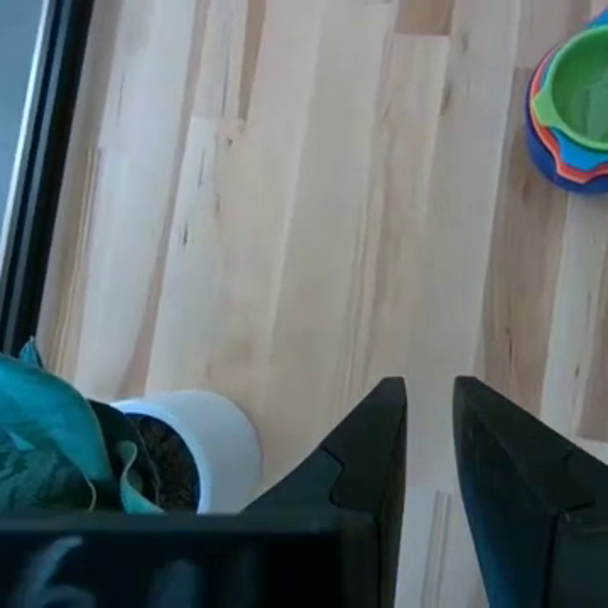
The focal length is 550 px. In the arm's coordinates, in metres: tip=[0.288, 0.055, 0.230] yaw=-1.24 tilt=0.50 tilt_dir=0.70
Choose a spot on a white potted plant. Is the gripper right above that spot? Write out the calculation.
White potted plant: at (186, 448)
Where the gripper would land: (479, 383)
Gap right in the picture ≈ -0.161 m
Gap up in the picture ≈ -0.035 m
Picture right, in the arm's axes = (cos(yaw), sin(yaw)) = (cos(-1.24), sin(-1.24)) = (0.325, -0.946)
Picture up, in the arm's axes = (-sin(yaw), cos(yaw)) = (0.946, 0.325)
Move = gap right * picture right + gap up * picture up = -0.161 * (0.325, -0.946) + (-0.035) * (0.946, 0.325) = (-0.085, 0.141) m
New position = tip + move = (0.288, 0.055) + (-0.085, 0.141) = (0.203, 0.196) m
Distance to move = sqrt((-0.085)^2 + 0.141^2) = 0.165 m
Lined up (within 0.02 m)? 0.165 >= 0.02, so no
